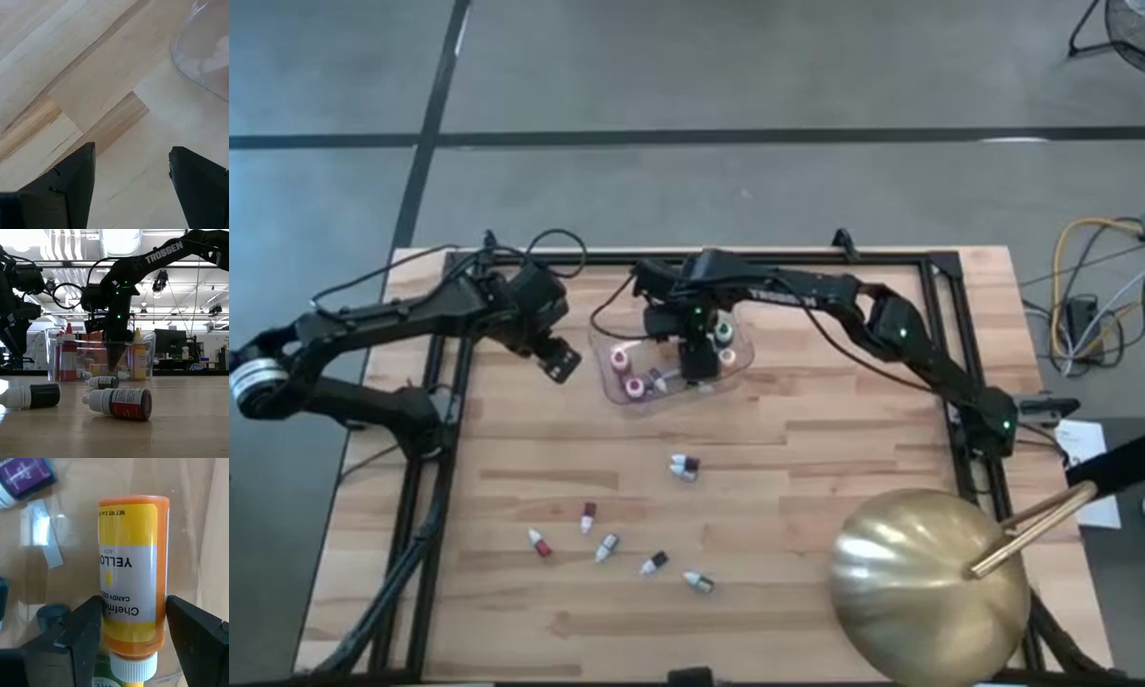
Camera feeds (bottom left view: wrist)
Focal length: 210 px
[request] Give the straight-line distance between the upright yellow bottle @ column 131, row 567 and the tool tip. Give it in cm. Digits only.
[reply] 2.9
